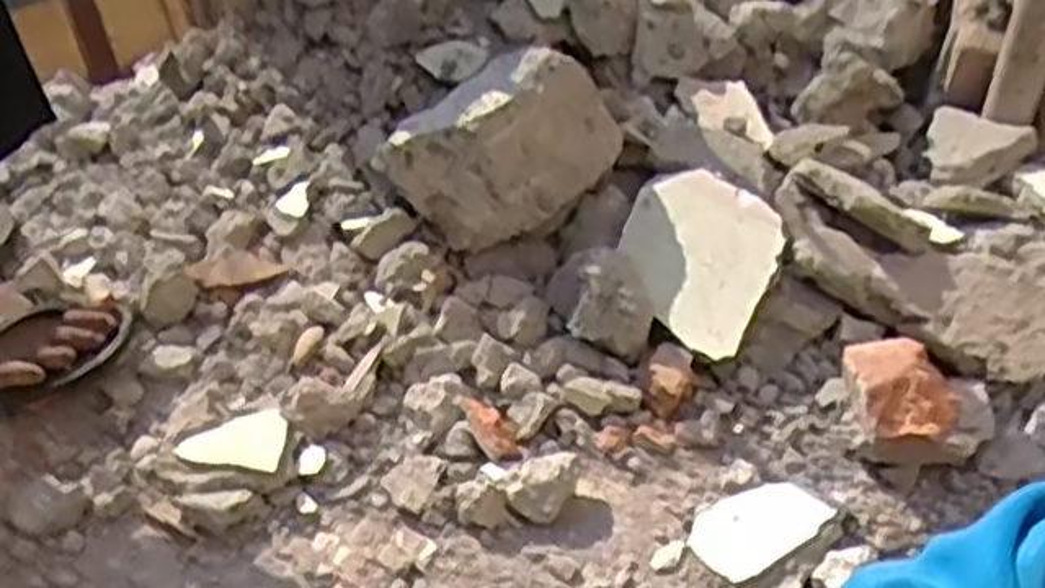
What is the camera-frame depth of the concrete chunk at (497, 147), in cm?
94.2
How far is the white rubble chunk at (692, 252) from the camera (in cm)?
89.5
